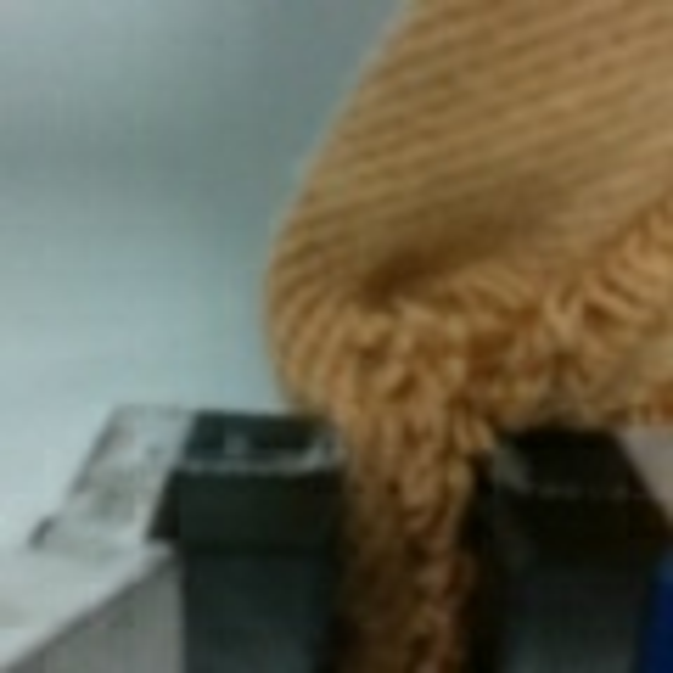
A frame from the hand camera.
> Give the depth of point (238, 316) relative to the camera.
15.1 centimeters
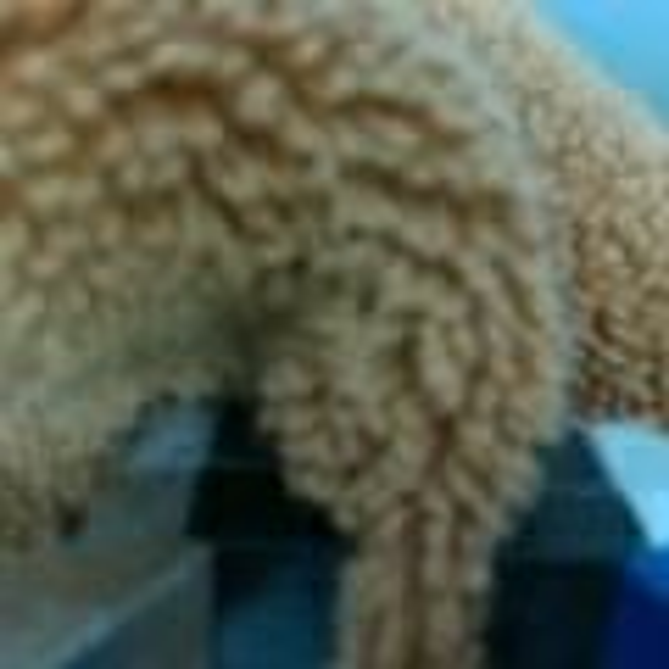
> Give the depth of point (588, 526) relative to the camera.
5.7 centimeters
